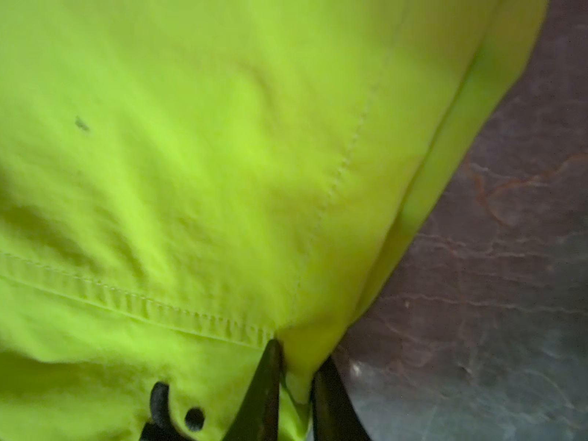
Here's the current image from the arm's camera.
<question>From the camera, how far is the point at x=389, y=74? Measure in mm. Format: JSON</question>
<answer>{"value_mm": 81}</answer>
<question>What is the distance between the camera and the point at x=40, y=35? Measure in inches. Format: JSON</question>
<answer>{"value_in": 3.2}</answer>
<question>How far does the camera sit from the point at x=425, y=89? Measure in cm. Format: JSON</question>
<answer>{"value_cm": 8.2}</answer>
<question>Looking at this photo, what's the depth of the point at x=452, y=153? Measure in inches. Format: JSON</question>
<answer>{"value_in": 3.4}</answer>
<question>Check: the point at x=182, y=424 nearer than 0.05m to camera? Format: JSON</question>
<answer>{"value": false}</answer>
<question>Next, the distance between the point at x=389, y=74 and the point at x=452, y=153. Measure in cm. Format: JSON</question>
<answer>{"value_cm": 3.4}</answer>
